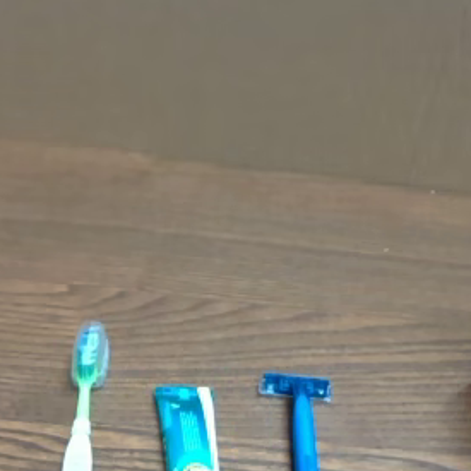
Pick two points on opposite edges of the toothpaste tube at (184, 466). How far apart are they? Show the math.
Real size ≈ 2.4 cm
Endpoints: (166, 468), (217, 463)
Apparent size = √((217 − 166)² + (468 − 463)²) = 51 px
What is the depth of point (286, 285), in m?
0.43
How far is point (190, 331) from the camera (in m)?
0.37
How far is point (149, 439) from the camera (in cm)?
29.2
